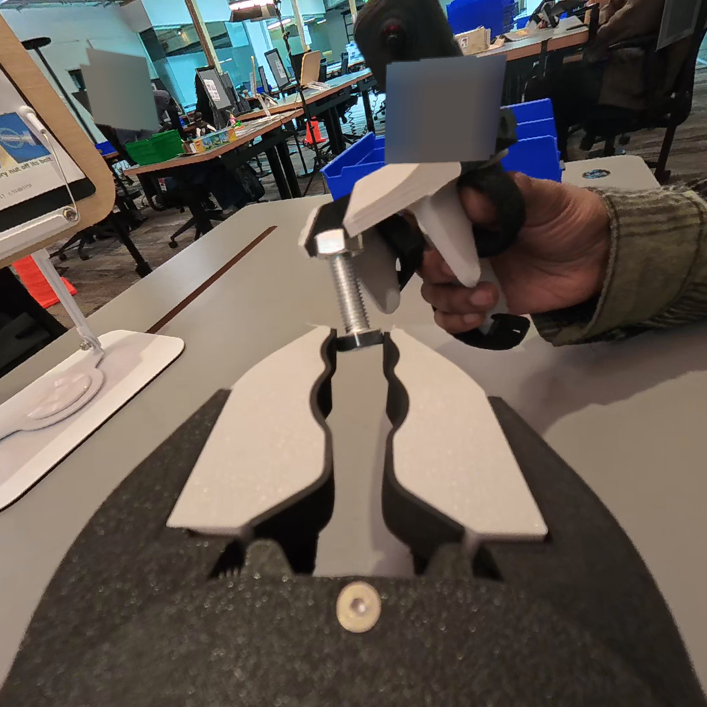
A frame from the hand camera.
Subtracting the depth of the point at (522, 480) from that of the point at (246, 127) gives two hundred sixty-one centimetres.
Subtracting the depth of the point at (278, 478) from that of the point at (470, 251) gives nine centimetres.
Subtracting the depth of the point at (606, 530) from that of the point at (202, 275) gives fifty-two centimetres.
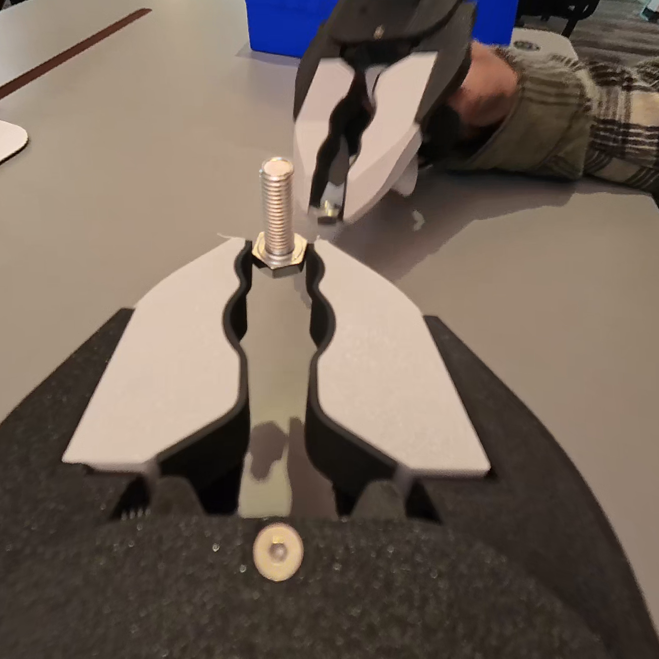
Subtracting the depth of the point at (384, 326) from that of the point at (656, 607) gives nine centimetres.
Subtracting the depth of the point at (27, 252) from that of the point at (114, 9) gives twenty-five centimetres.
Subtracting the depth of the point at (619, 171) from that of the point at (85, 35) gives eight centimetres.
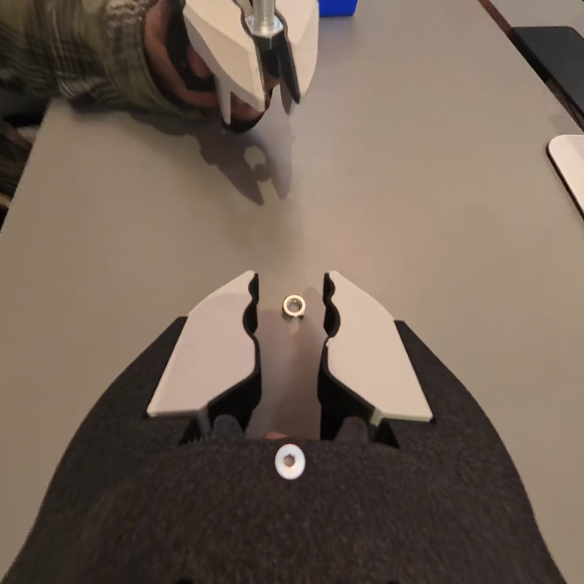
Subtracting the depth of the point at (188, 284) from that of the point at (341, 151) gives six centimetres.
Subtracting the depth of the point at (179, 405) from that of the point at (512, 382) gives eleven centimetres.
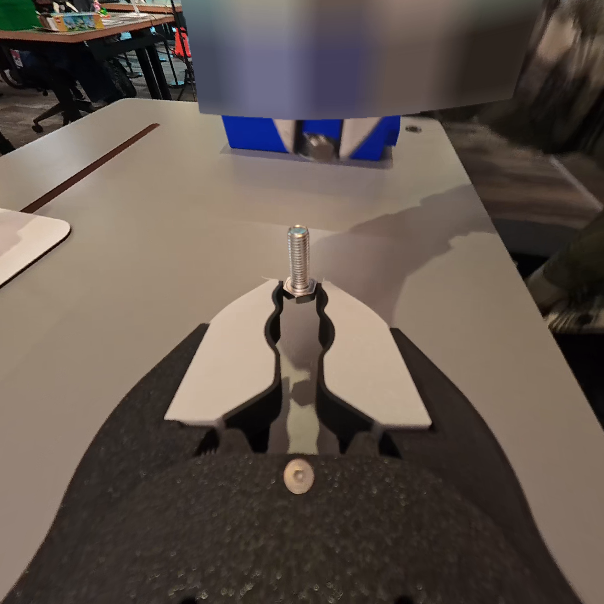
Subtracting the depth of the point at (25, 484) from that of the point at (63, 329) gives seven centimetres.
